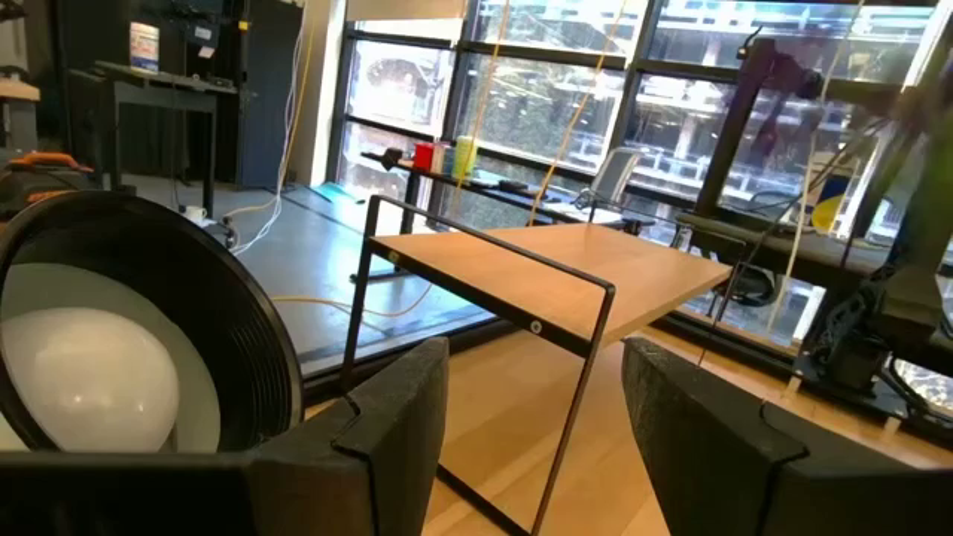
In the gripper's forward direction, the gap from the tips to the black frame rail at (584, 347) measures 13.7 centimeters.
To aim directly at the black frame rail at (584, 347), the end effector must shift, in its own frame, down.
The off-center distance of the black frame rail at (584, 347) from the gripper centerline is 4.6 centimeters to the right.
